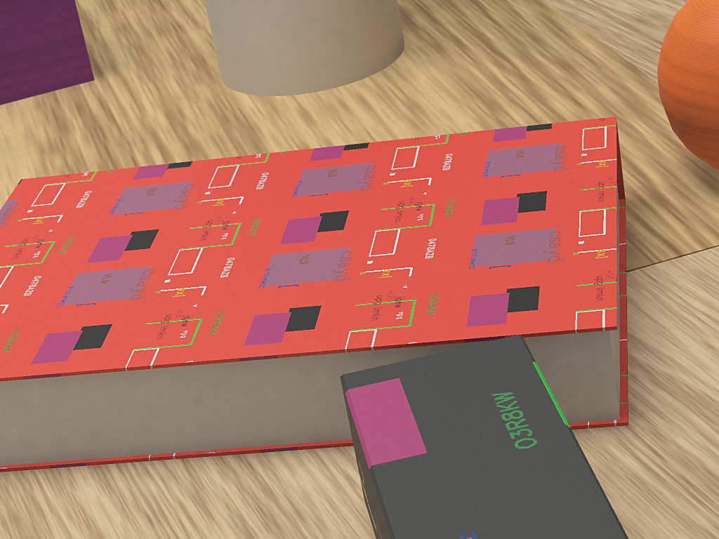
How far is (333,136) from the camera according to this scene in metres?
0.67

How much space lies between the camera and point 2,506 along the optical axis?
0.48 metres

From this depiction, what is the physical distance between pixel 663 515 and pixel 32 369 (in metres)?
0.17

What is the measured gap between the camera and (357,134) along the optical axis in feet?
2.18

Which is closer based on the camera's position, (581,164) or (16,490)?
(16,490)

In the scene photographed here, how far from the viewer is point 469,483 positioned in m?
0.38

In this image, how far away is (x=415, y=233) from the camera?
1.688 ft

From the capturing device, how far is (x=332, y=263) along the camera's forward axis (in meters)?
0.51

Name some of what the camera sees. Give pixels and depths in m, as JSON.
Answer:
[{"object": "book", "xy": [302, 288], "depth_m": 0.495}]

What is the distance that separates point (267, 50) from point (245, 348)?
0.26 metres

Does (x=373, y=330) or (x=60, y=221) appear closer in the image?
(x=373, y=330)

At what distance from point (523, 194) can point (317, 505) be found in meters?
0.12

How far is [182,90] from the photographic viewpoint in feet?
2.41

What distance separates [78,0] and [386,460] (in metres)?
0.52

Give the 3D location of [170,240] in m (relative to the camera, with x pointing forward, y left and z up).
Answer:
(0.538, 0.055, 0.009)

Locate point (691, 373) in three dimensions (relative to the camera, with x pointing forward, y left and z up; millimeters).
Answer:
(480, -87, -27)

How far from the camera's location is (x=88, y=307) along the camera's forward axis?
0.51m

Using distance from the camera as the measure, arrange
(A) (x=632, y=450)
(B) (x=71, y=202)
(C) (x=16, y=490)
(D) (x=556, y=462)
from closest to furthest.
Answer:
(D) (x=556, y=462) → (A) (x=632, y=450) → (C) (x=16, y=490) → (B) (x=71, y=202)
